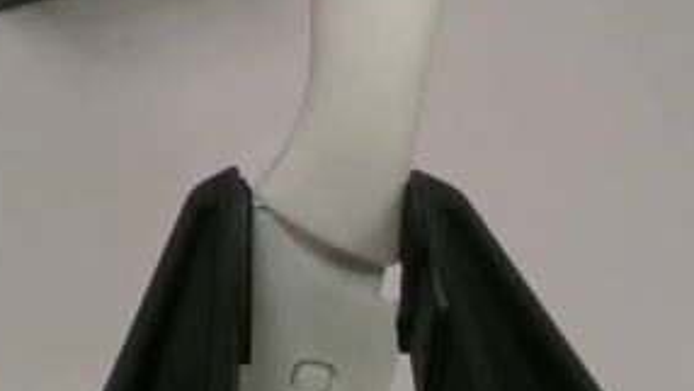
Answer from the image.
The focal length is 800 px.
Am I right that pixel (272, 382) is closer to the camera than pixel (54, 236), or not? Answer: yes
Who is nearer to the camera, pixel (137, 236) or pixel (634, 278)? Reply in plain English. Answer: It's pixel (137, 236).
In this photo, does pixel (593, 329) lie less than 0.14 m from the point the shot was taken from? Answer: no
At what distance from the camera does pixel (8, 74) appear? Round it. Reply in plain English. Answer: Roughly 0.35 m.
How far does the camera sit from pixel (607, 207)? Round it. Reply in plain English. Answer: Roughly 0.39 m from the viewpoint.
